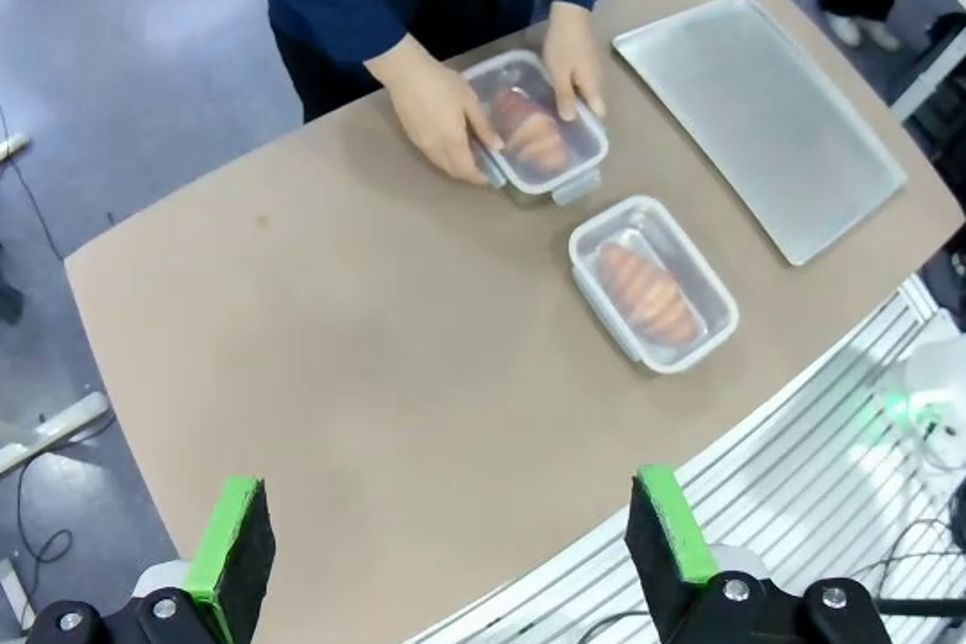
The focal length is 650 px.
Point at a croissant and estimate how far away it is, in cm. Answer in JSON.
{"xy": [643, 290], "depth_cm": 72.3}
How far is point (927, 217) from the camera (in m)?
0.801
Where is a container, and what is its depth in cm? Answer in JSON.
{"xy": [639, 226], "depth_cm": 75.1}
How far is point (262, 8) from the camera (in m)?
2.020
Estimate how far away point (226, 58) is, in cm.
194.5
